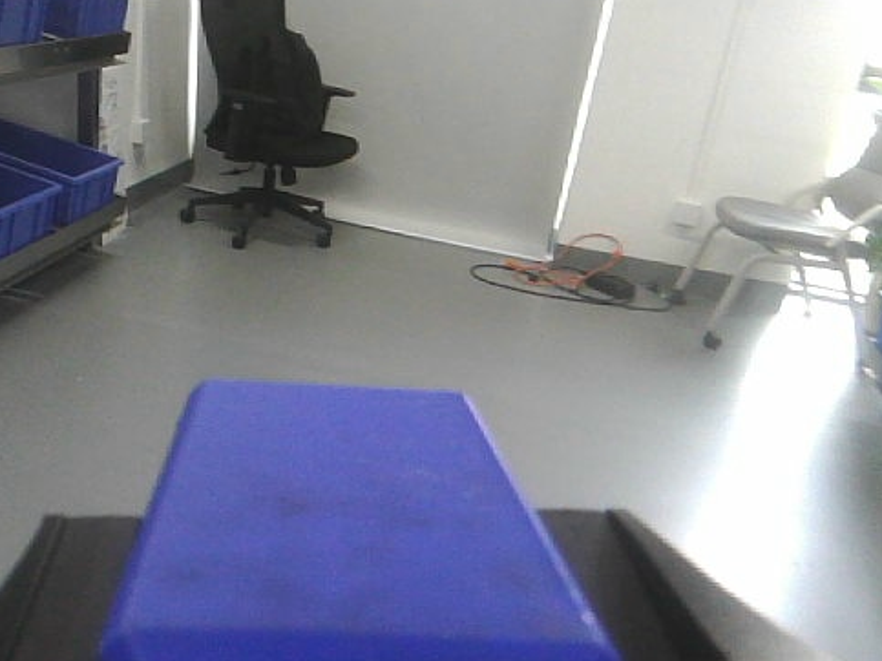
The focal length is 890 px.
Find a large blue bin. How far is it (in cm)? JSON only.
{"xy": [349, 614], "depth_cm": 7.2}
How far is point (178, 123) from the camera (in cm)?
402.6
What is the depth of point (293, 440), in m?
0.099
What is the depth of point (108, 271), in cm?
306.2
